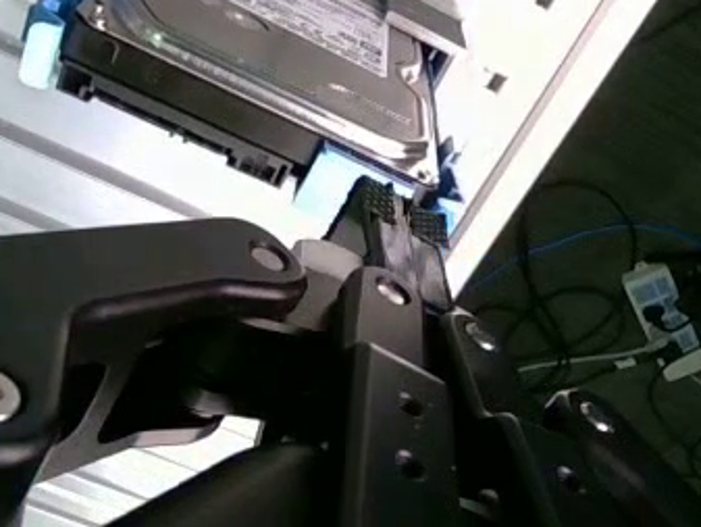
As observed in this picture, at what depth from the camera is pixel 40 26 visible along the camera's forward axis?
188 mm

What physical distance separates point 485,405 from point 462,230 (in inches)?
11.53

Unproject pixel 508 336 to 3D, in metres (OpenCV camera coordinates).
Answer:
(0.275, 0.128, 1.436)

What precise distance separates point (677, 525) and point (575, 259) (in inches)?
50.84

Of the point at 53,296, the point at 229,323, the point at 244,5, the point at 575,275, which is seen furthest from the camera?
the point at 575,275

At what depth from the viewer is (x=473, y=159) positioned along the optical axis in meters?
0.38

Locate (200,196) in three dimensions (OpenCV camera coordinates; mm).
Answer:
(-72, -32, 395)

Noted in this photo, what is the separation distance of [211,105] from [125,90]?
0.85 inches

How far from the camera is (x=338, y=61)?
0.24 m

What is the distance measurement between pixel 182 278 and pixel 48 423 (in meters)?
0.03

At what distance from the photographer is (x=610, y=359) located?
144.4cm

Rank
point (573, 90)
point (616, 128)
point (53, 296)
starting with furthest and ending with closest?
point (616, 128), point (573, 90), point (53, 296)

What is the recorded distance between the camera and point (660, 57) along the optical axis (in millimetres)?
1180

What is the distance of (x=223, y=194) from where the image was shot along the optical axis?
394mm

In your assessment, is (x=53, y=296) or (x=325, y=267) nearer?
(x=53, y=296)

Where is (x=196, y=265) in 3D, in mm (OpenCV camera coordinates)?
(-19, 0, 103)

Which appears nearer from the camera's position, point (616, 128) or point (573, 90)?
point (573, 90)

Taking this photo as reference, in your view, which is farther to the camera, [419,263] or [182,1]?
[182,1]

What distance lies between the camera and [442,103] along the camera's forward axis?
366mm

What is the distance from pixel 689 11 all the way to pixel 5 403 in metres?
1.24

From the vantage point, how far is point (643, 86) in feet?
3.94

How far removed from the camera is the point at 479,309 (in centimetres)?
141.2

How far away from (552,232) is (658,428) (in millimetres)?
468
